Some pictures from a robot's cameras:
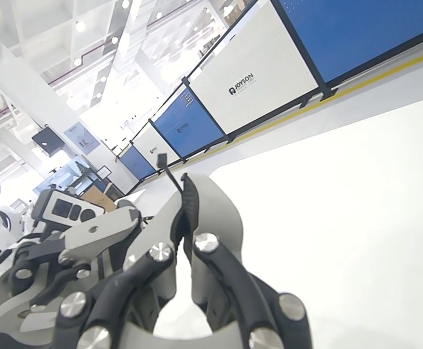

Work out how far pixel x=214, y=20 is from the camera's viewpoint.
24.6 feet.
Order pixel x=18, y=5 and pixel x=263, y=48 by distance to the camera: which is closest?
It looks like pixel x=263, y=48 is nearer.
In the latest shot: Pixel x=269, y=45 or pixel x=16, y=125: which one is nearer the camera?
That would be pixel x=269, y=45.
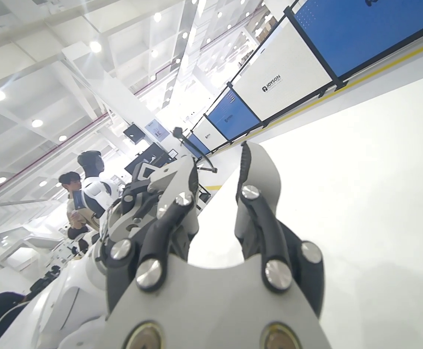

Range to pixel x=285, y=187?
Roughly 1.2 feet.
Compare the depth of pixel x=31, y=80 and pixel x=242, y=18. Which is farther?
Looks like pixel x=242, y=18.
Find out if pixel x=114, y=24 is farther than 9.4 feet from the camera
Yes
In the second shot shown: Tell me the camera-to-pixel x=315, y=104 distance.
About 6.9 feet from the camera.
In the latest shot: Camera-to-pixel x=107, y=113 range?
I'd say 23.2 feet.
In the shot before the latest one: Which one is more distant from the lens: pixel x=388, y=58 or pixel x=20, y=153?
Pixel x=20, y=153 is farther.
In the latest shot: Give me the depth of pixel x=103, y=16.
Roughly 15.4 feet.
